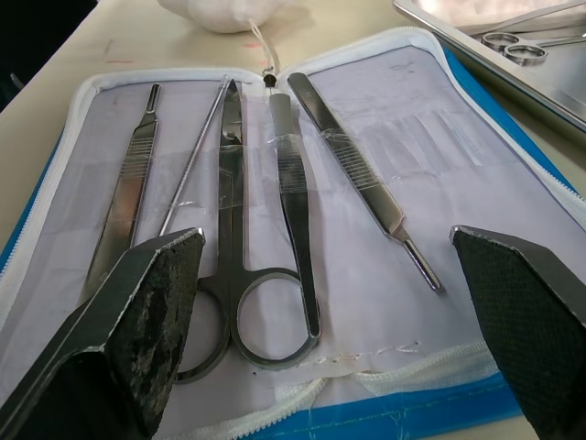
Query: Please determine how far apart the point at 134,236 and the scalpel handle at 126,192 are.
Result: Taking depth into account, the point at 134,236 and the scalpel handle at 126,192 are 2.0cm apart.
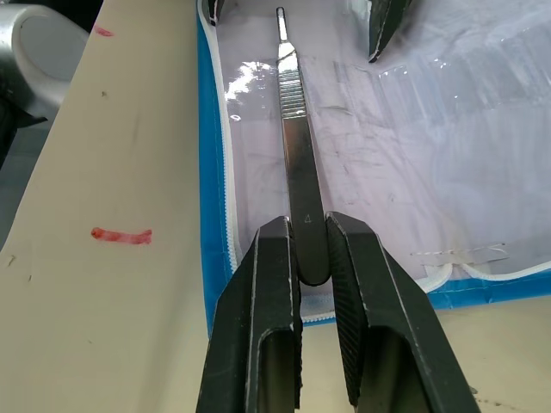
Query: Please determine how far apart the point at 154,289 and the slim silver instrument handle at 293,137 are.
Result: Taking depth into account, the point at 154,289 and the slim silver instrument handle at 293,137 are 6.8cm apart.
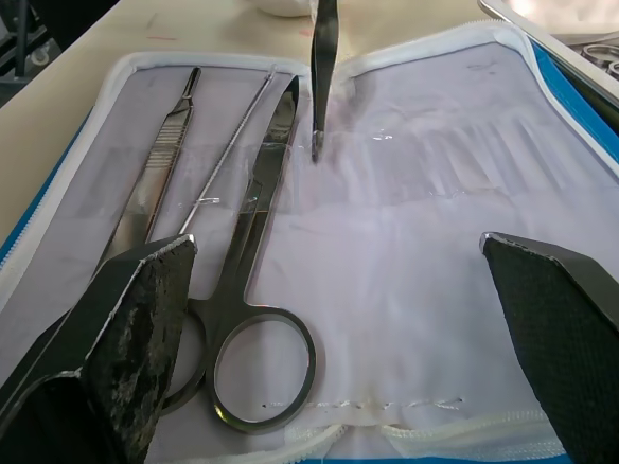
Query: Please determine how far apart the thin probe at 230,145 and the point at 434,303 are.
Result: Taking depth into account, the thin probe at 230,145 and the point at 434,303 are 8.2cm apart.
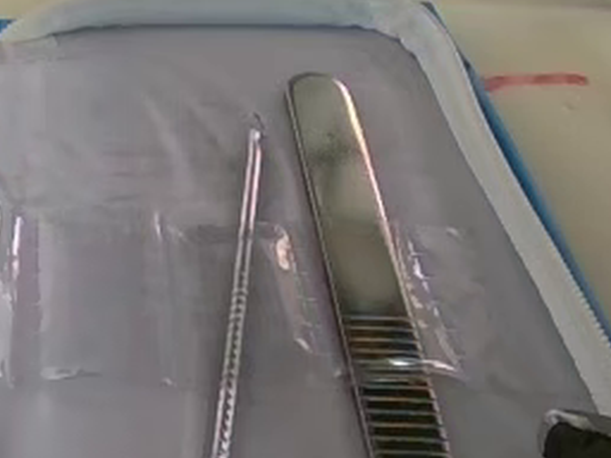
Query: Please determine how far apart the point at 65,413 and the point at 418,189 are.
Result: Taking depth into account, the point at 65,413 and the point at 418,189 are 6.4cm apart.
